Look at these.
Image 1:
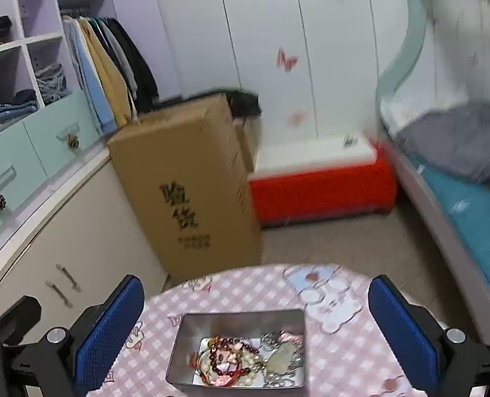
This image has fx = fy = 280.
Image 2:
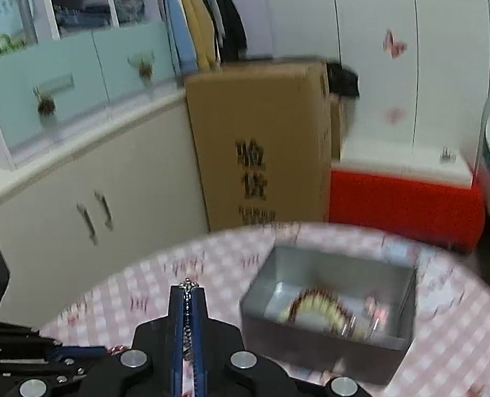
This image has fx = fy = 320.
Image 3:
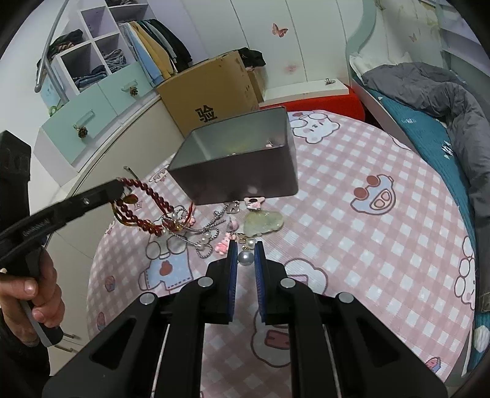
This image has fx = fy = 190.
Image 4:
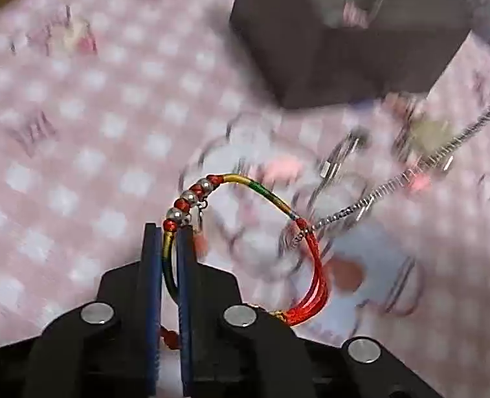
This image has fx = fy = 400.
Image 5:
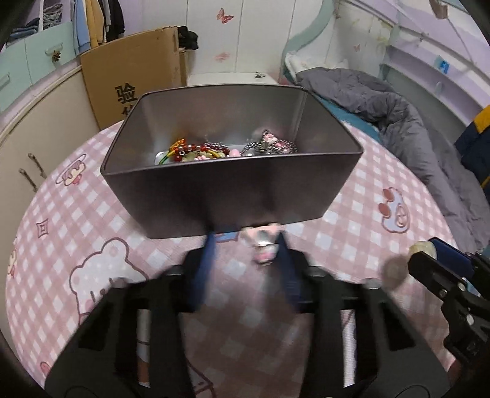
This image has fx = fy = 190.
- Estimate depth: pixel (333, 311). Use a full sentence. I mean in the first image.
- Measured from the camera, pixel (333, 311) is 33.1 centimeters away.
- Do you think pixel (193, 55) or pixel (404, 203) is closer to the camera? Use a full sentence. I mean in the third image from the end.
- Of pixel (193, 55) and pixel (404, 203), nearest the camera position is pixel (404, 203).
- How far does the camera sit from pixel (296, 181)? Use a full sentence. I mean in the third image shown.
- Seen from the camera, pixel (296, 181) lies at a depth of 20.9 centimeters.
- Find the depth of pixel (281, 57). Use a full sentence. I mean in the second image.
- The camera depth at pixel (281, 57) is 151.5 centimeters.
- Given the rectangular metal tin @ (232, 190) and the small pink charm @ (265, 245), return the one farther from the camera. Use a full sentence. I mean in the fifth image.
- Comparing how far the rectangular metal tin @ (232, 190) and the small pink charm @ (265, 245) are from the camera, the farther is the small pink charm.
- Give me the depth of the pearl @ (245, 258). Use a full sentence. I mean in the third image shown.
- Seen from the camera, the pearl @ (245, 258) lies at a depth of 12.6 centimeters.
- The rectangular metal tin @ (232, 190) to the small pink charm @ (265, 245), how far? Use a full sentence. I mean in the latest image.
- The distance of the rectangular metal tin @ (232, 190) from the small pink charm @ (265, 245) is about 5.0 centimeters.
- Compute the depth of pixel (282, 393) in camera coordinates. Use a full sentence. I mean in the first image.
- From the lens, pixel (282, 393) is about 21.5 centimeters away.
